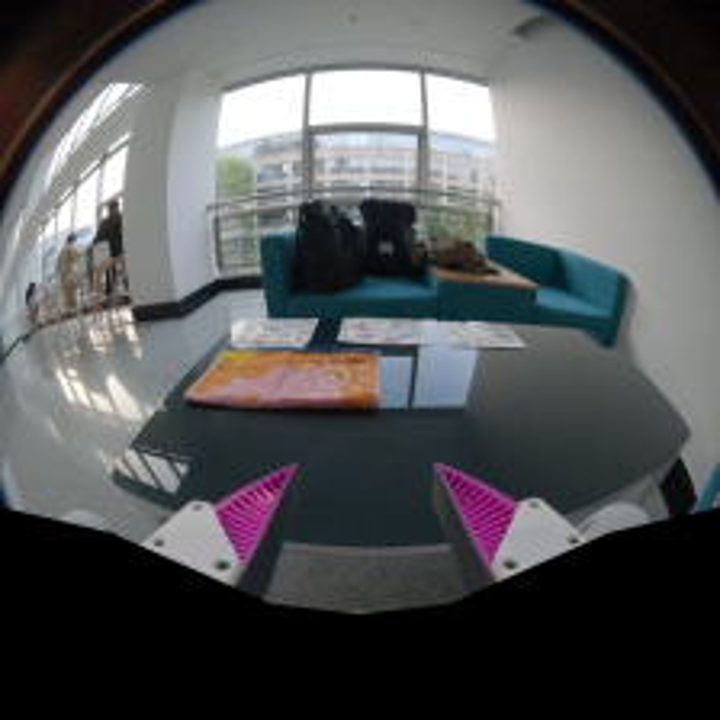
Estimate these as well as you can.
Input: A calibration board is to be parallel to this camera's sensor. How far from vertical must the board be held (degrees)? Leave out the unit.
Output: 30
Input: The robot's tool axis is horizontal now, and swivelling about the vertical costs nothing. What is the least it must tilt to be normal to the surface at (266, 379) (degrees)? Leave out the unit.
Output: 89
